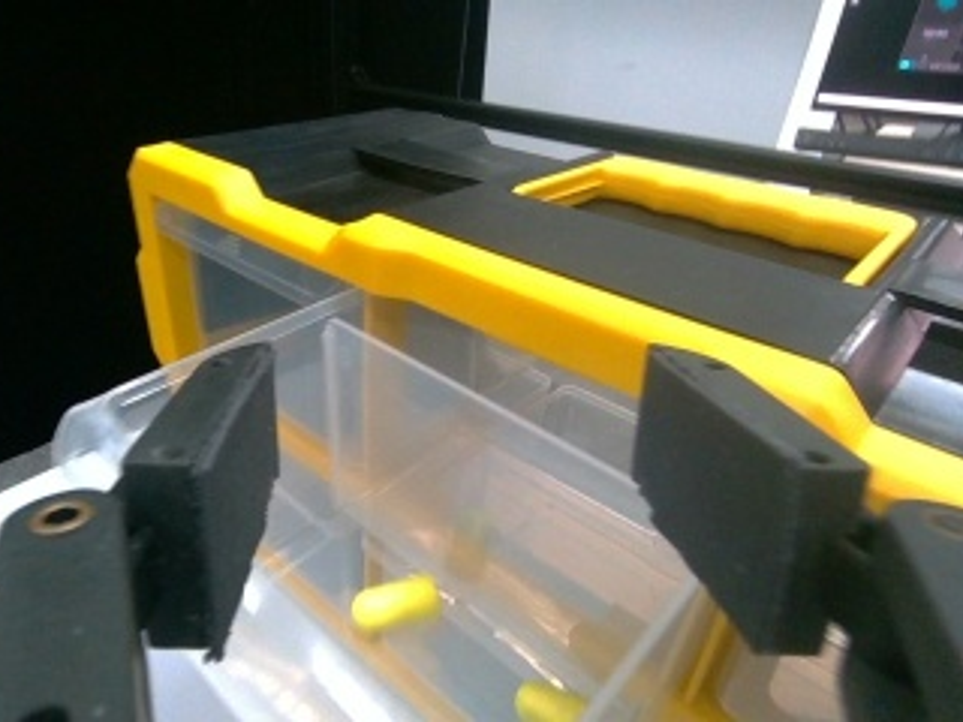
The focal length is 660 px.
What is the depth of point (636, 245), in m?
0.18
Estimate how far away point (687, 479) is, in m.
0.09
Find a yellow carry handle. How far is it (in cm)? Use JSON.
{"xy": [726, 212], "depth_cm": 23.6}
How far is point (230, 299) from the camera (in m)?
0.27
